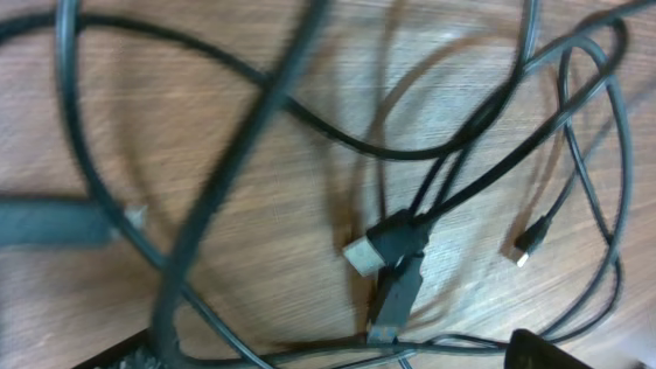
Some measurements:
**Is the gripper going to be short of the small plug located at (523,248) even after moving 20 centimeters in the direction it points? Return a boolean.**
false

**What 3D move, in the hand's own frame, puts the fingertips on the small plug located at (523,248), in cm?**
9.2 to the right; 3.2 down; 9.9 forward

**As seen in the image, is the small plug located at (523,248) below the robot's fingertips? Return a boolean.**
false

